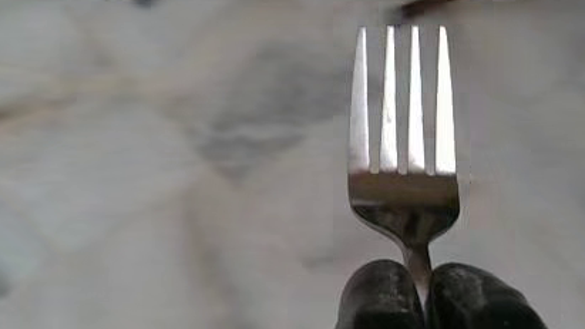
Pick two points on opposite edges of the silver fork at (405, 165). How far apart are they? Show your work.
Real span ≈ 2.2 cm
Opposite edges: (348, 169), (455, 162)
Apparent span = sqrt((455 - 348)^2 + (169 - 162)^2) = 107 px
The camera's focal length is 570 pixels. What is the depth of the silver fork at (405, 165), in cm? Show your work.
Depth = focal length * real span / apparent span = 570 * 2.2 / 107 = 11.7 cm
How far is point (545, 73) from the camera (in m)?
0.81
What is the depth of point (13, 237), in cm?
78.0
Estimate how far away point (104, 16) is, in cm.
84.8
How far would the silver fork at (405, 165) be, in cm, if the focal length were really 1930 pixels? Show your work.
Depth = focal length * real span / apparent span = 1930 * 2.2 / 107 = 39.7 cm
